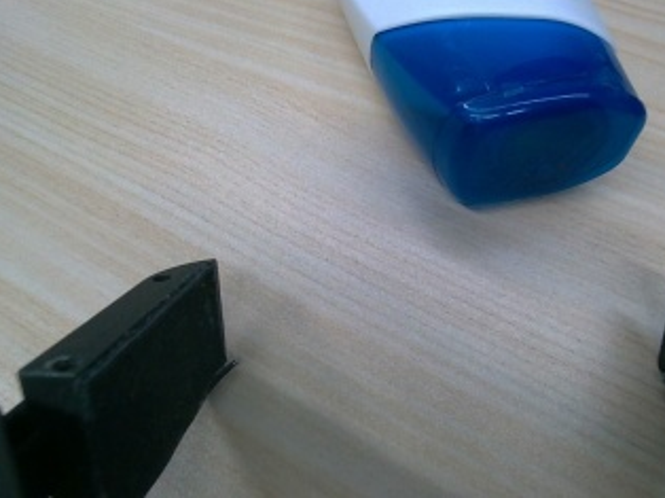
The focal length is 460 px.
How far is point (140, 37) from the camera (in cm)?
14.3
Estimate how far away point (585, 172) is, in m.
0.10
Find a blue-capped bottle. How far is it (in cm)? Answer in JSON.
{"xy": [494, 64], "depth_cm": 9.2}
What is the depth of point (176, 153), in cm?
12.1
